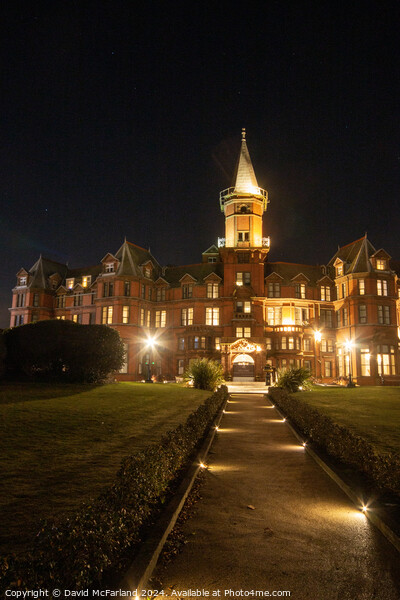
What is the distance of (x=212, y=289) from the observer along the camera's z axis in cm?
5803

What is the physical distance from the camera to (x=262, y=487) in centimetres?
917

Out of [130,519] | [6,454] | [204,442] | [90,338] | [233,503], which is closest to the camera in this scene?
[130,519]

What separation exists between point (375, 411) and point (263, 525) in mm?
16401

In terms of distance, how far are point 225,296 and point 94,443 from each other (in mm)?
44911

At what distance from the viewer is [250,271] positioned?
56562mm

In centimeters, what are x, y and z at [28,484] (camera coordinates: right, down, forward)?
(-335, 361, 827)

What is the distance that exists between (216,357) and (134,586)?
50740 mm

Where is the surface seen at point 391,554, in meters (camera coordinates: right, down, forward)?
(2.63, 3.49, 5.80)

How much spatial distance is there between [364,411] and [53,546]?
20.1 m

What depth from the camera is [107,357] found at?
1127 inches

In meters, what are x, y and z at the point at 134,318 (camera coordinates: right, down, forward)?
(-8.75, 2.47, 56.47)

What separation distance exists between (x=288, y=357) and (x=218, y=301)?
38.7 feet

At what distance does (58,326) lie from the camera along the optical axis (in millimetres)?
27578

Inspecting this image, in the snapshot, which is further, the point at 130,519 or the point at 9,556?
the point at 130,519

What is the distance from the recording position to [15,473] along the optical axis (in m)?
8.99

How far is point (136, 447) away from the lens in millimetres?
12125

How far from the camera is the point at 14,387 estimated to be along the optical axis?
2294 cm

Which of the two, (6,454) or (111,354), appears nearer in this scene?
(6,454)

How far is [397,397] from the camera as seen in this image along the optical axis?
2784 cm

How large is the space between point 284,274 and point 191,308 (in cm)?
1444

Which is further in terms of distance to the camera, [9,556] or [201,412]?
[201,412]

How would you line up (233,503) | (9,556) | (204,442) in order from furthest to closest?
(204,442) > (233,503) > (9,556)
